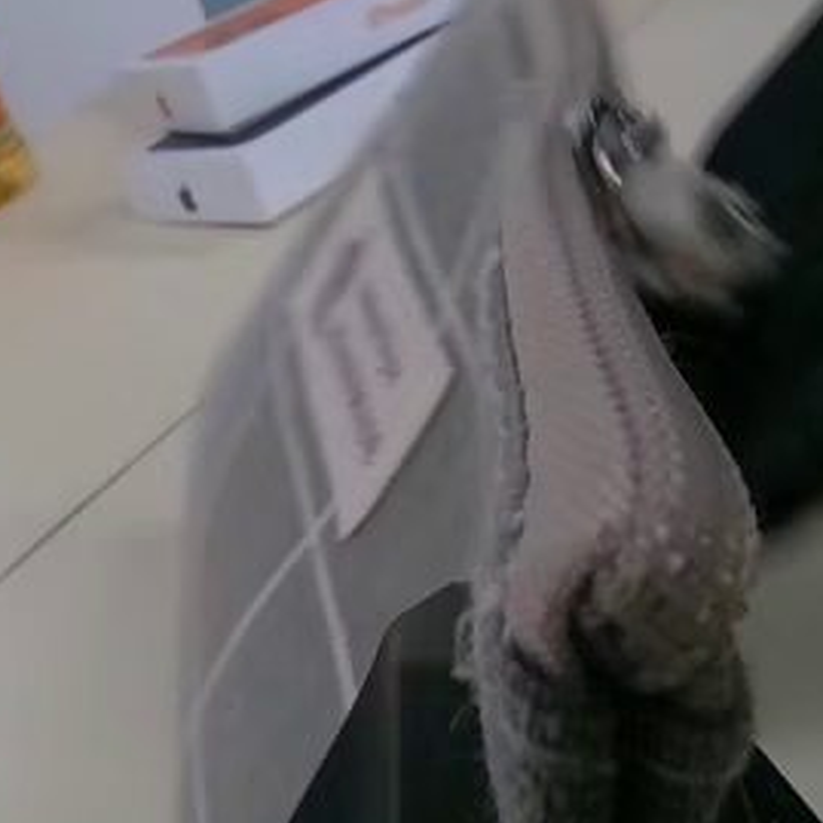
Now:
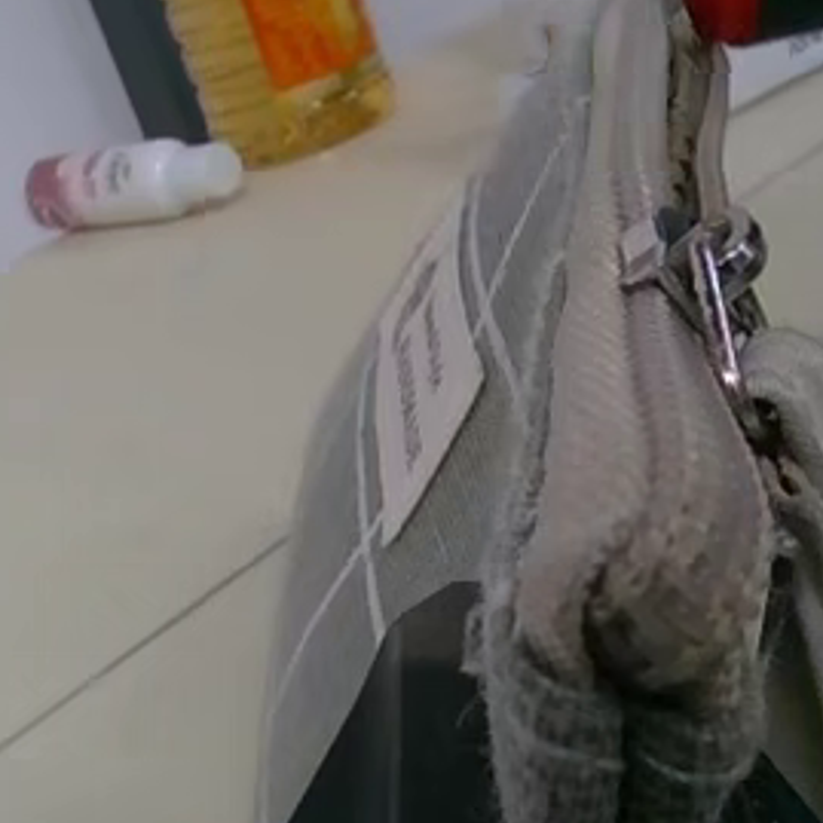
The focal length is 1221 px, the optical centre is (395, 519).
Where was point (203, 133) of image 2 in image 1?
out of view
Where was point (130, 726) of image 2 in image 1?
out of view
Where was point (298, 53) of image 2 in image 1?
out of view
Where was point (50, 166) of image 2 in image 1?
out of view
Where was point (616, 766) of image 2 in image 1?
on the gripper
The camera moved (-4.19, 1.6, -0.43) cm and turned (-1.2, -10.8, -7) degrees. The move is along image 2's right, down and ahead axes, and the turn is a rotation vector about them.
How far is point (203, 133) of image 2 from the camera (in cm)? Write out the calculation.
In image 1: out of view, so can't triangulate
Depth by eye ≈ 64.8 cm
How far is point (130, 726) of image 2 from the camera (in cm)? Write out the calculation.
In image 1: out of view, so can't triangulate
Depth by eye ≈ 24.0 cm
